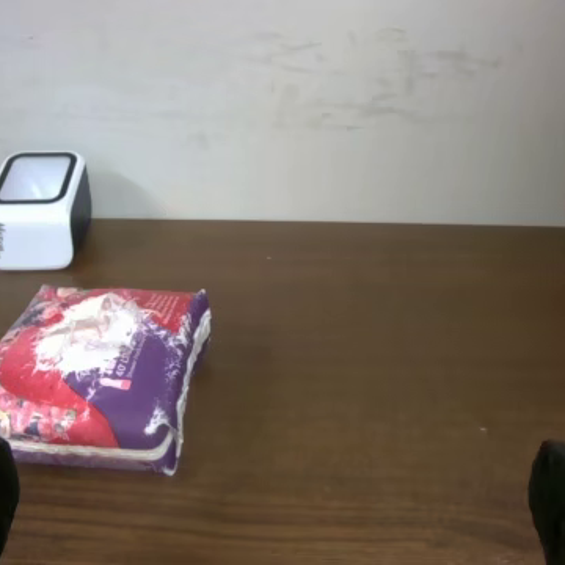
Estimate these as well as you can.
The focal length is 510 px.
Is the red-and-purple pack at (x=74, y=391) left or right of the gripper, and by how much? Compared with the fingertips, the red-and-purple pack at (x=74, y=391) sits off to the side by 105 mm left.
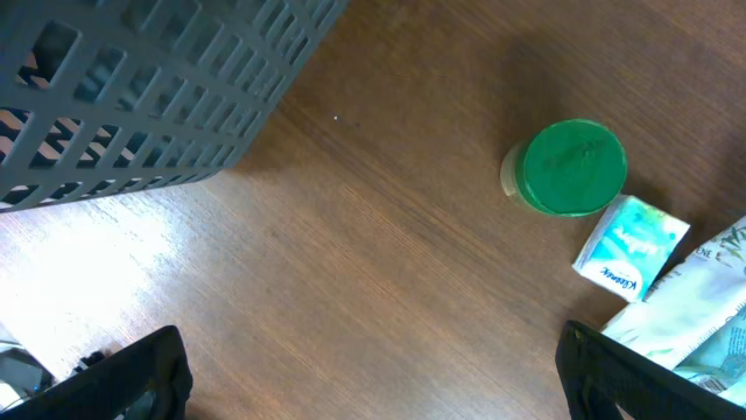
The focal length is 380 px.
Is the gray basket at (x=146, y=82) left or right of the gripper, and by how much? Compared with the fingertips, the gray basket at (x=146, y=82) sits off to the side by 114 mm left.
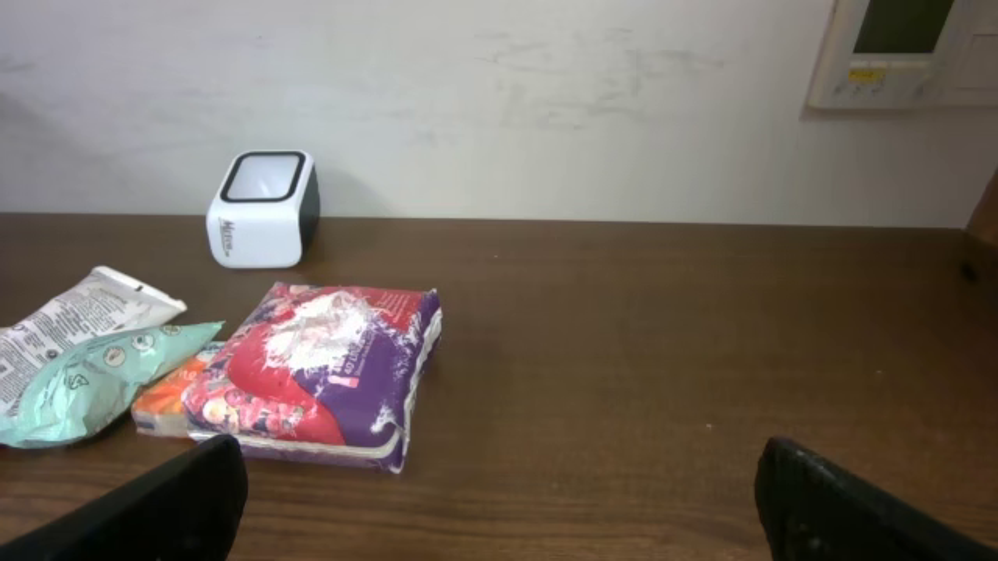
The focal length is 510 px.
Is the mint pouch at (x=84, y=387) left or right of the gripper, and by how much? Compared with the fingertips, the mint pouch at (x=84, y=387) sits off to the side by 238 mm left.
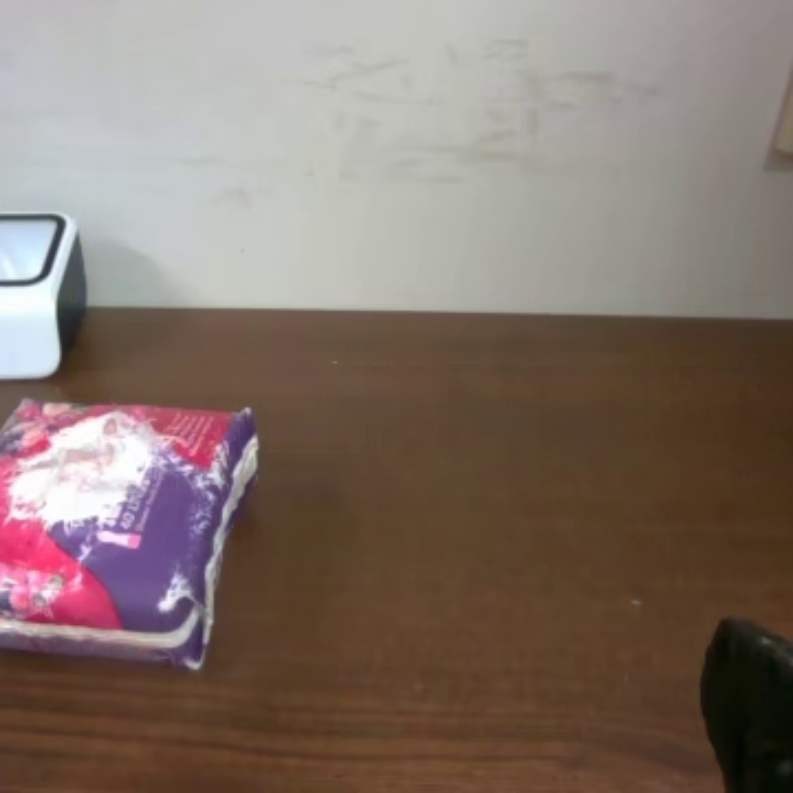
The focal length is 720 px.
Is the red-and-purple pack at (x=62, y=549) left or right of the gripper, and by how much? Compared with the fingertips, the red-and-purple pack at (x=62, y=549) sits off to the side by 105 mm left.
